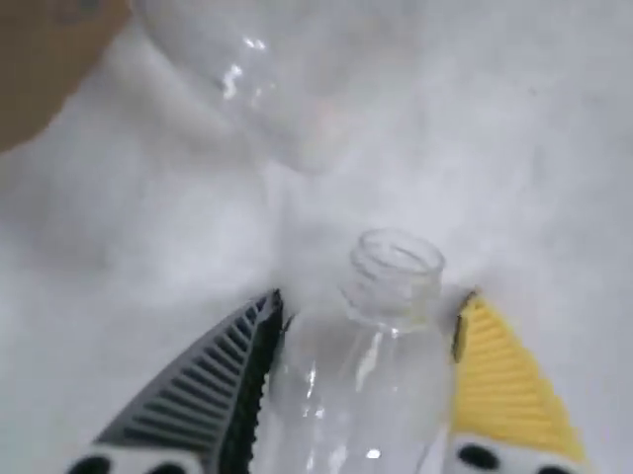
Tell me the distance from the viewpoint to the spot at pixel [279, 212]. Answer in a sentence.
The range from the camera to the spot at pixel [279, 212] is 12.2cm.
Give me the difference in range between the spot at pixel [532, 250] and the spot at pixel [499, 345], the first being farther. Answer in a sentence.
The spot at pixel [532, 250] is more remote from the camera than the spot at pixel [499, 345] by 2.2cm.
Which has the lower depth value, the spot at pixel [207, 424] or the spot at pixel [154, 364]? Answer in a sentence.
Between the spot at pixel [207, 424] and the spot at pixel [154, 364], the one more in the foreground is the spot at pixel [207, 424].
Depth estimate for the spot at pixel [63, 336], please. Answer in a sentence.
From the viewpoint of this photo, the spot at pixel [63, 336] is 13.7cm away.
